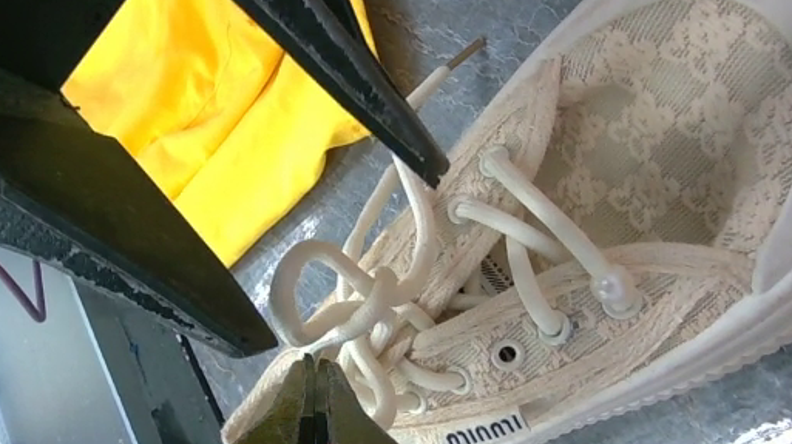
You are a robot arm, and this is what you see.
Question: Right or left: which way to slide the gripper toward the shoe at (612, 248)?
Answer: Right

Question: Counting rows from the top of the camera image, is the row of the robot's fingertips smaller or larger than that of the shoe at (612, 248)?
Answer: Larger

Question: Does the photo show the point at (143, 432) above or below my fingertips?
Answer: Below

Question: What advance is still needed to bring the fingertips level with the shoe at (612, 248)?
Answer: Roughly 19 millimeters

